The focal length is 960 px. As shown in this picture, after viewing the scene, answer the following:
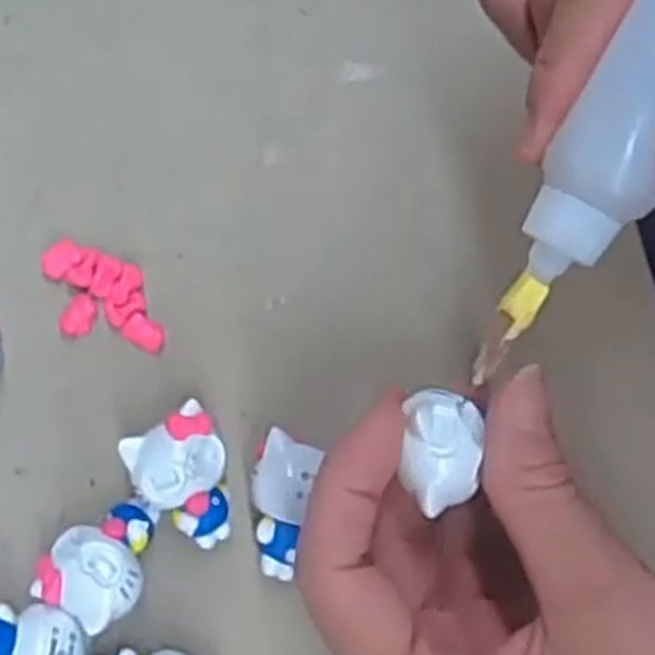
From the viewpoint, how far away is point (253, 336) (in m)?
0.28

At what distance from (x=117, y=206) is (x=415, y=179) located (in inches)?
3.51

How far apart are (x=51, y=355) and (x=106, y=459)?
1.31 inches

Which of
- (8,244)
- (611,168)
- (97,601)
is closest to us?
(611,168)

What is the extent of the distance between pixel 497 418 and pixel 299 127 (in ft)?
0.37

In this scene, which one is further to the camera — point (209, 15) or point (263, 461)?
point (209, 15)

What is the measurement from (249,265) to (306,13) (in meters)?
0.08

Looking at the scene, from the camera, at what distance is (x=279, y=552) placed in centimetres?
25.8

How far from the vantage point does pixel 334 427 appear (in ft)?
0.91

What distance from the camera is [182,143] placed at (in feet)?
0.94

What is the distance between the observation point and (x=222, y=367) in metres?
0.28

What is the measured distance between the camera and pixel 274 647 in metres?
0.27

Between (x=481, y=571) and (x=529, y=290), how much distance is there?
86mm

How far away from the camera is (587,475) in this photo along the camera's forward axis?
0.29 m

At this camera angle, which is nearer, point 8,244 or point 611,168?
point 611,168

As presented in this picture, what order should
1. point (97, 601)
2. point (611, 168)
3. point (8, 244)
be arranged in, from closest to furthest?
point (611, 168)
point (97, 601)
point (8, 244)

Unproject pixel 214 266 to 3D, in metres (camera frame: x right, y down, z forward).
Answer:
(-0.033, -0.018, 0.281)

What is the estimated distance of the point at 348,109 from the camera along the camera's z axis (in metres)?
0.29

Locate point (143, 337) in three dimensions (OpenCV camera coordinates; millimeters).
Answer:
(-53, 3, 272)

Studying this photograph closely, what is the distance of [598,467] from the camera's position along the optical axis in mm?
295

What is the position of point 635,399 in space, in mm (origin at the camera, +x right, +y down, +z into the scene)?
(88, 20, 296)

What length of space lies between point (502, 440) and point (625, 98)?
0.08 m
